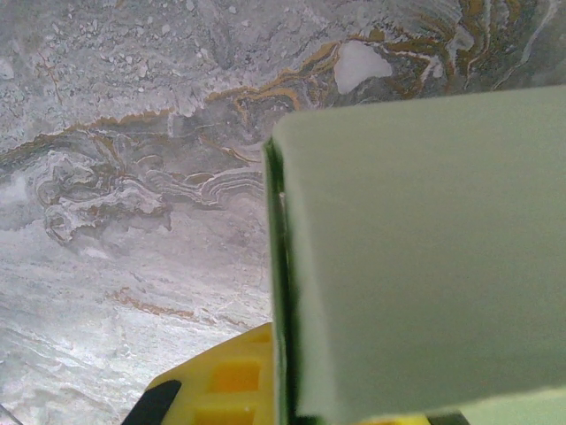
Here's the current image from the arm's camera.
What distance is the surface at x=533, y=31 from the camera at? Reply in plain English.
The depth is 4.5 in.
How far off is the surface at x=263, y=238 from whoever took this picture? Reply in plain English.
About 7.4 in.
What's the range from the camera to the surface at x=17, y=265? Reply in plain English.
10.4 in from the camera.
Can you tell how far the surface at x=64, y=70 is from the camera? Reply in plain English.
The camera is 6.6 in from the surface at x=64, y=70.
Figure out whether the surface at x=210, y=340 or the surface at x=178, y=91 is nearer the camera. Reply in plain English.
It looks like the surface at x=178, y=91 is nearer.
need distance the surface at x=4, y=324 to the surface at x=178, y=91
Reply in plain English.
approx 12.1 in
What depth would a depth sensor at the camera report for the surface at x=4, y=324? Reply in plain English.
Close to 12.5 in.
